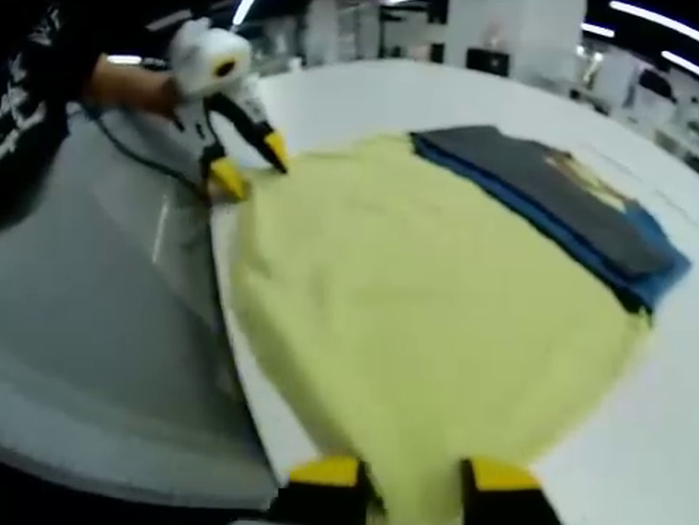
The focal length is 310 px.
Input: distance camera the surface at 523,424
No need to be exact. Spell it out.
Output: one hundred five millimetres
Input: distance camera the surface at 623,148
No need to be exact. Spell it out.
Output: four hundred forty-three millimetres
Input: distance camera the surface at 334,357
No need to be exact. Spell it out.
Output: one hundred forty-four millimetres
